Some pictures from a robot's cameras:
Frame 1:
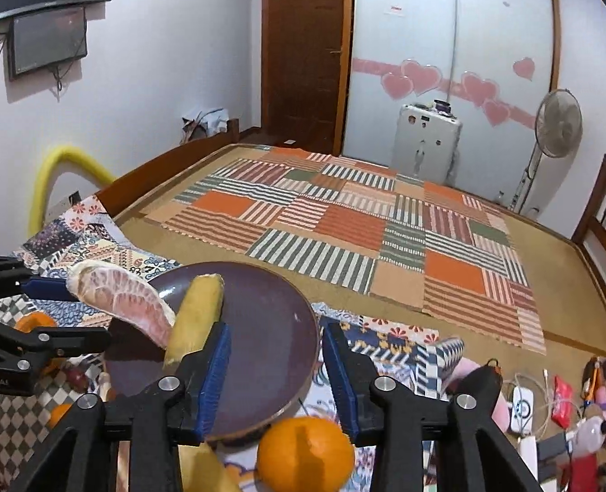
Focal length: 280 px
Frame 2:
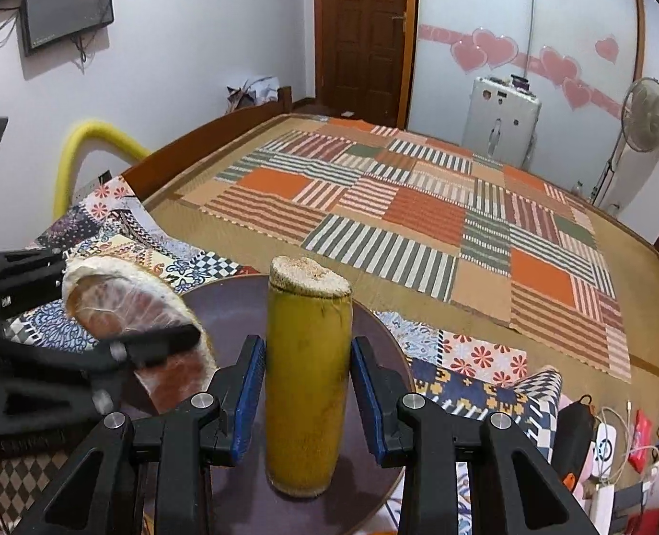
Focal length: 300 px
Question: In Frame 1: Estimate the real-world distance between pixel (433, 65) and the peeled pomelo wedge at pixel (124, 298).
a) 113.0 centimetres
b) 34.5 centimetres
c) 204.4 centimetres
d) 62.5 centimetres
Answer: c

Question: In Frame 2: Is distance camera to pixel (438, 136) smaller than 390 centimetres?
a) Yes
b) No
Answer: a

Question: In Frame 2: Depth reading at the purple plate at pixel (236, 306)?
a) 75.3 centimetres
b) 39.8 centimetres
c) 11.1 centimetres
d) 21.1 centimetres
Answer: d

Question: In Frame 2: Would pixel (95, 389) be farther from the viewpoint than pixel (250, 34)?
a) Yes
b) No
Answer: b

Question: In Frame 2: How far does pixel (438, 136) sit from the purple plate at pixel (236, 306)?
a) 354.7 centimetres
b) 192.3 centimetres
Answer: b

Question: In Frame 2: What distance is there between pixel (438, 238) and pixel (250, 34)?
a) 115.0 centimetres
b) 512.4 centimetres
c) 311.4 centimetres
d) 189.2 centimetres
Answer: d

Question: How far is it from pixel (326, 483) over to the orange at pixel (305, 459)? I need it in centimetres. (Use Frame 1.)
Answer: 2.1 centimetres.

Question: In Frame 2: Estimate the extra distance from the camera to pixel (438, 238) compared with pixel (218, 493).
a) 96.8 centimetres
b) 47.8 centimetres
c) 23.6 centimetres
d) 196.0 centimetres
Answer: b

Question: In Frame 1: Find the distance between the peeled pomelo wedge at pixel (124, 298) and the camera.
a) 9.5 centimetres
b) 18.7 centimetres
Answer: b

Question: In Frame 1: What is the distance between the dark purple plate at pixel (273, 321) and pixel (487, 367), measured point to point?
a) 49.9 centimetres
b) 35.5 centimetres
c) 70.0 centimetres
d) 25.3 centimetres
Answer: b

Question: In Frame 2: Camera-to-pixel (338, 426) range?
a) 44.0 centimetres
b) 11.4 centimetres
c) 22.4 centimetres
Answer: b

